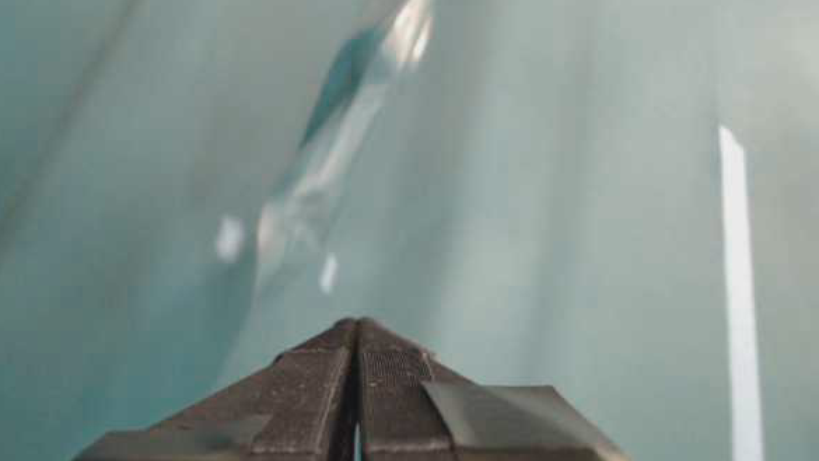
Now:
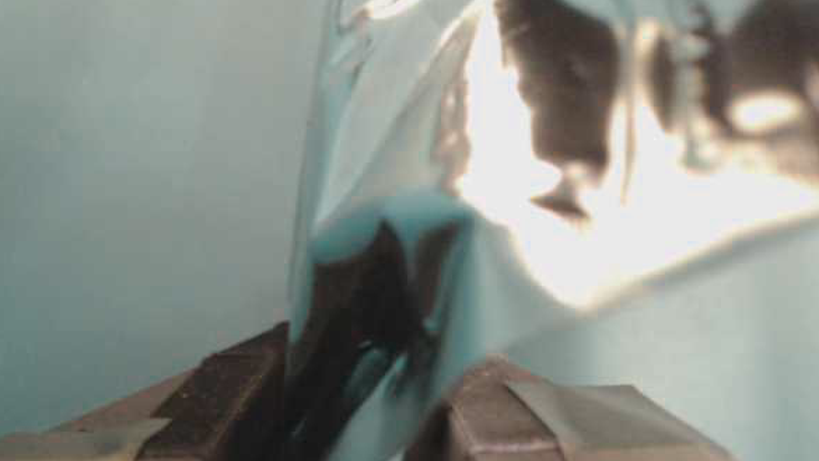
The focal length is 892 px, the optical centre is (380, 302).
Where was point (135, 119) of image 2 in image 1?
[257, 101]
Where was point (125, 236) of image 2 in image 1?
[249, 161]
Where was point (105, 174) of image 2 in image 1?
[241, 127]
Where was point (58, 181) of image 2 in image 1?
[217, 125]
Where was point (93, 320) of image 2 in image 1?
[232, 198]
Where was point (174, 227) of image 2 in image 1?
[273, 162]
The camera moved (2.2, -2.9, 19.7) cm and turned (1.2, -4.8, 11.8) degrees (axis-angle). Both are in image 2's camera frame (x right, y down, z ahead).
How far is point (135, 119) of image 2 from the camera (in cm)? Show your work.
Same point in image 1: (257, 101)
Lens distortion: small
Without the rotation = (257, 101) rotated by (-1.2, 4.8, -11.8) degrees = (296, 144)
Shift in x = 296 − 135 = 161 px
Pixels from centre = 296 − 380 = -84 px
Depth = (focal length × move right − pixels from centre × move ahead) / shift = (892 × 2.2 − (-84) × 19.7) / 161 = (1962.4 − (-1654.8)) / 161 = 3617.2 / 161 = 22.5 cm
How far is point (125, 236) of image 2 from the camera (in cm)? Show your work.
Same point in image 1: (249, 161)
Lens distortion: small
Without the rotation = (249, 161) rotated by (-1.2, 4.8, -11.8) degrees = (301, 203)
Shift in x = 301 − 125 = 176 px
Pixels from centre = 301 − 380 = -79 px
Depth = (focal length × move right − pixels from centre × move ahead) / shift = (892 × 2.2 − (-79) × 19.7) / 176 = (1962.4 − (-1556.3)) / 176 = 3518.7 / 176 = 20.0 cm
